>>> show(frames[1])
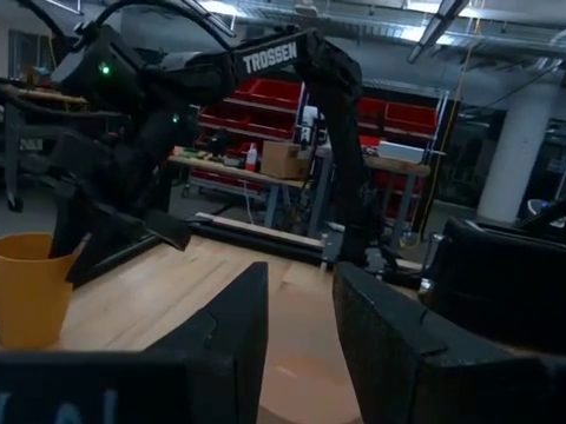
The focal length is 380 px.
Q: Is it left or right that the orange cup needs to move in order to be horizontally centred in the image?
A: right
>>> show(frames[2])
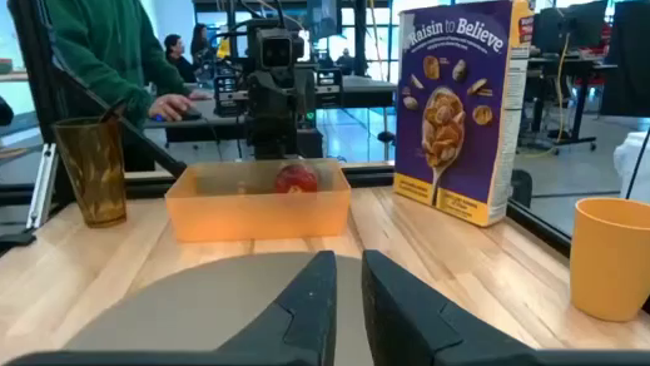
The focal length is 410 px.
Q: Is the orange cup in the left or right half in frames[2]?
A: right
